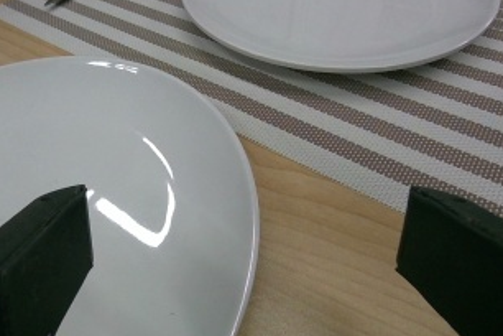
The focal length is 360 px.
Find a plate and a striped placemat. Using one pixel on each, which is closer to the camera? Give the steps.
Plate: at (326, 25), depth: about 22.9 cm
Striped placemat: at (447, 124), depth: about 17.9 cm
Depths: 17.9 < 22.9
Closer: striped placemat
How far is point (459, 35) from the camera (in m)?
0.20
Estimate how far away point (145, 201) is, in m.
0.16
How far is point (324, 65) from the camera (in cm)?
18.5
